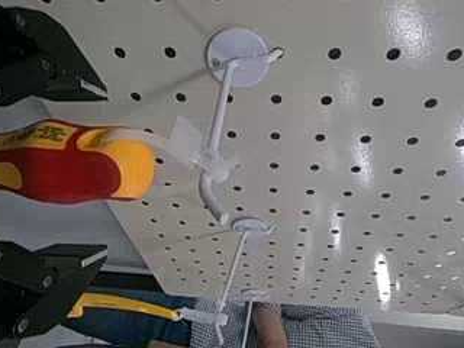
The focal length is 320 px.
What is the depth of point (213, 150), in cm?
12.0
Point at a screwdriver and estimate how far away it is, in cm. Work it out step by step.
Location: (50, 161)
Edges: (61, 204), (70, 123)
Apparent span = sqrt((70 - 61)^2 + (204 - 123)^2) = 81 px
Real span ≈ 2.9 cm
Depth = focal length * real span / apparent span = 320 * 2.9 / 81 = 11.5 cm
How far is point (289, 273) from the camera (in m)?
0.370
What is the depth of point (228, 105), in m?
0.192
